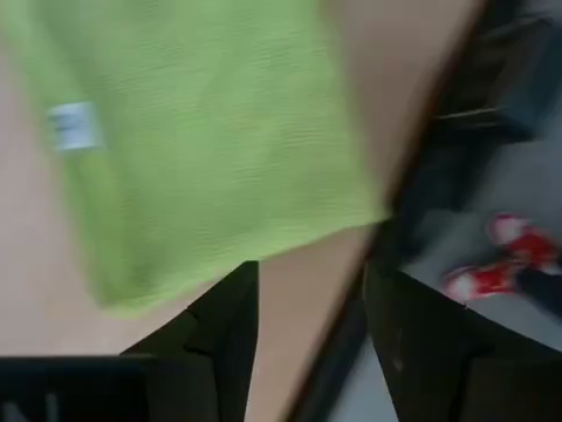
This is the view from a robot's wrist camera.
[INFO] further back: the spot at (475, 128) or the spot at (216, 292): spot at (475, 128)
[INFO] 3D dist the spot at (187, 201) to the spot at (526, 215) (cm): 18.8
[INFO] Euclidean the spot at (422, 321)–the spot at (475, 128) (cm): 13.3
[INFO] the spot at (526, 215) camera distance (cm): 21.5
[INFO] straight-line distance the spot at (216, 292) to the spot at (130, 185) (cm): 13.1
